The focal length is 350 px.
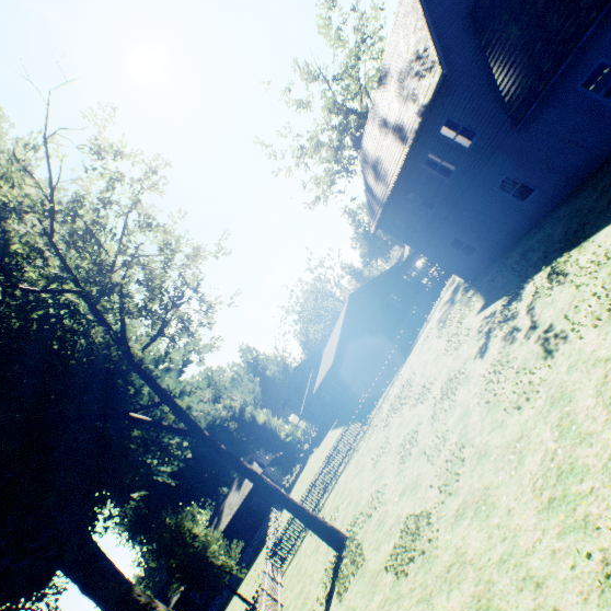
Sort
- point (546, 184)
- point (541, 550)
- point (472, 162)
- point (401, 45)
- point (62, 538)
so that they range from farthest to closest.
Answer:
point (62, 538) > point (401, 45) > point (472, 162) > point (546, 184) > point (541, 550)

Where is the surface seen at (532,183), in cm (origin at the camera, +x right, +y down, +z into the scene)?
(988, -529, 1459)

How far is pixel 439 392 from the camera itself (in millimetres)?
14098

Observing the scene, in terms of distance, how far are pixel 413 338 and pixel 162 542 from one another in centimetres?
2161

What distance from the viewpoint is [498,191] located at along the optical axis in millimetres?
15795

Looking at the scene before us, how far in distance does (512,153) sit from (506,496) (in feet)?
44.1

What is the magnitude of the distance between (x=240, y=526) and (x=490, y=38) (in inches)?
1871

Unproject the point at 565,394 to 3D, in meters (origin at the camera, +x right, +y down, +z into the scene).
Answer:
(5.23, 1.78, 6.77)

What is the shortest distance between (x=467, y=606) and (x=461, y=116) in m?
16.0

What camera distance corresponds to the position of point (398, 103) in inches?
699

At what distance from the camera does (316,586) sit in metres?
13.8

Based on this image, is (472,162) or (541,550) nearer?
(541,550)

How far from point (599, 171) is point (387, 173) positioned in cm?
1015

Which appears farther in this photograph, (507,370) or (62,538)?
(62,538)

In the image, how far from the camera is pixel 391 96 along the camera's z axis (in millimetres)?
18641

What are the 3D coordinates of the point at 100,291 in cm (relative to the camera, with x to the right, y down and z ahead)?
(-719, -49, 1278)

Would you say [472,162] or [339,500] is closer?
[472,162]

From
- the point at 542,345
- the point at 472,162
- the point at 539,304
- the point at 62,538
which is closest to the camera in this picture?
the point at 542,345

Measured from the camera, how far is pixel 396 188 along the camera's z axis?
63.9 ft

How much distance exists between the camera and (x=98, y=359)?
1595 centimetres

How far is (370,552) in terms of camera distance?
11.0m

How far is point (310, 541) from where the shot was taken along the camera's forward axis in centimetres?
1926

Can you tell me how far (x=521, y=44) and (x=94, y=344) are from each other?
19.3 meters
